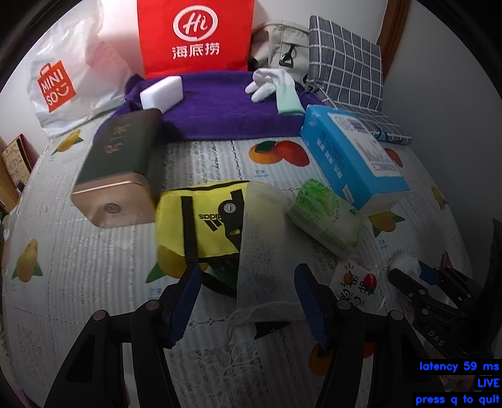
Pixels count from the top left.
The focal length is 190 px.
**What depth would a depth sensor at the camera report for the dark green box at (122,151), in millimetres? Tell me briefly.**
Its depth is about 139mm.

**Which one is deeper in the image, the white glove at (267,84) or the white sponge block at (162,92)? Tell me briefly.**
It would be the white glove.

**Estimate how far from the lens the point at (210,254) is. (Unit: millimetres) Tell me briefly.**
About 146mm.

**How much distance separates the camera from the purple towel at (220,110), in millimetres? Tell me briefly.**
Roughly 281mm from the viewpoint.

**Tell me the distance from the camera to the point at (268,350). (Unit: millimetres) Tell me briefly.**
Estimated at 131mm.

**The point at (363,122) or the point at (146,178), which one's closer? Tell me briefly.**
It looks like the point at (146,178) is nearer.

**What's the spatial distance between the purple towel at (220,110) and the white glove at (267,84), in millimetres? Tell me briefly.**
My estimate is 99mm.

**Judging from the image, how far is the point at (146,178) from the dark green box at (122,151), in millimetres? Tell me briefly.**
Just about 41mm.

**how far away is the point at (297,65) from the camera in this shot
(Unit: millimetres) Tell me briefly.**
Approximately 326mm.

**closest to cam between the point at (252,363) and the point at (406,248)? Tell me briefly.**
The nearer one is the point at (252,363).

